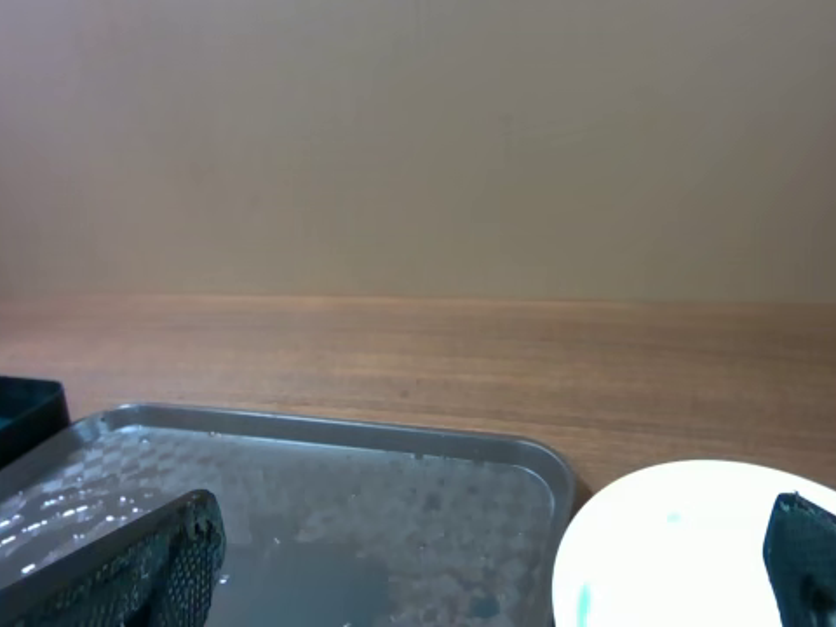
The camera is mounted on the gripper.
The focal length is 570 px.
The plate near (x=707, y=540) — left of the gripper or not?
No
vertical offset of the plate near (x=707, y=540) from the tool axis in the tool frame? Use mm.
Down 172 millimetres
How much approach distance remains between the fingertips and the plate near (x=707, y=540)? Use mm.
158 millimetres
